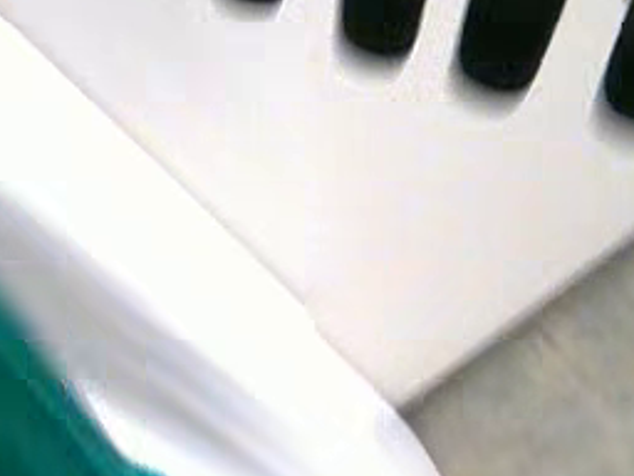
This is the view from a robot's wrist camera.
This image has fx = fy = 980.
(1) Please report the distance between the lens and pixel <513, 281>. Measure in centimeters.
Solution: 81.1 cm
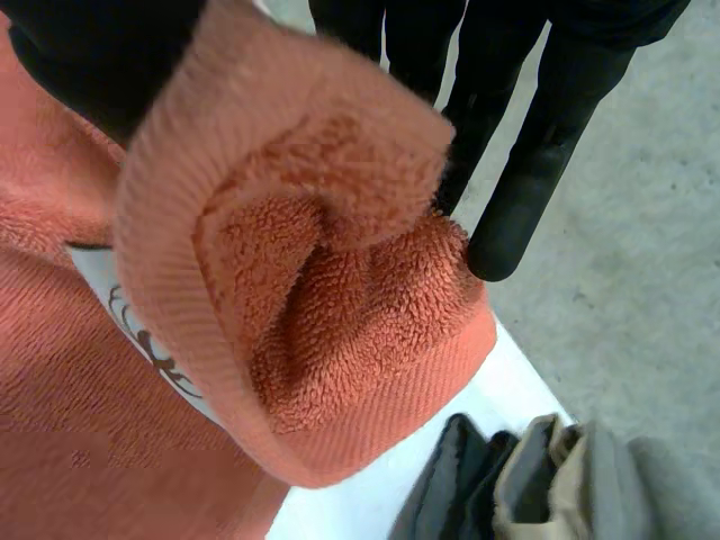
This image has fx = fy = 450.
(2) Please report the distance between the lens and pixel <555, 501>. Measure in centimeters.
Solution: 25.3 cm
